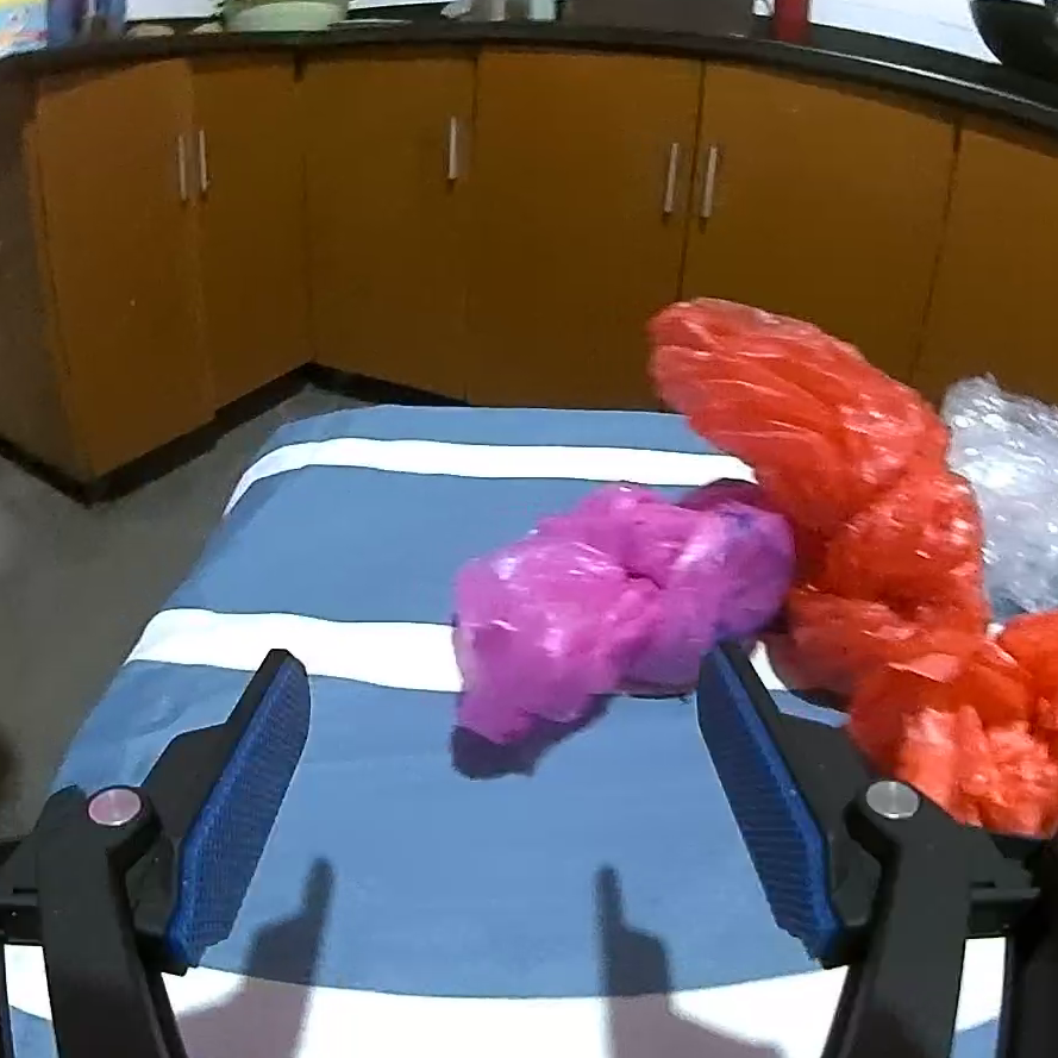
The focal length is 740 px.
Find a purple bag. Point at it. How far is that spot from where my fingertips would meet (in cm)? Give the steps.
Where the fingertips would meet: at (505, 661), depth: about 13.1 cm
Purple bag: at (615, 602), depth: about 21.3 cm
Forward = object depth - fingertip depth = 21.3 - 13.1 = 8.2 cm
Right of the fingertips: about 3.2 cm
Down from the fingertips: about 0.5 cm
Straight-line distance = sqrt(forward^2 + right^2 + down^2) = sqrt(8.2^2 + 3.2^2 + 0.5^2) = 8.8 cm
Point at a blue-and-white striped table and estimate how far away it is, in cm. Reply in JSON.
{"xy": [390, 530], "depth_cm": 30.4}
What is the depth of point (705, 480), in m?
0.350
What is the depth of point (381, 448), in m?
0.364
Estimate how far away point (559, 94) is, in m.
1.042
